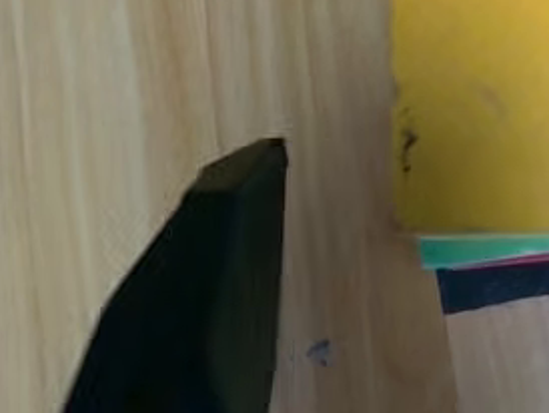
range to the spot at (325, 281) (cm): 22.2
spatial distance the spot at (325, 281) to the spot at (315, 281) (cm): 0.3
distance from camera to the spot at (267, 173) (cm): 11.2
depth at the spot at (439, 183) (cm): 11.1
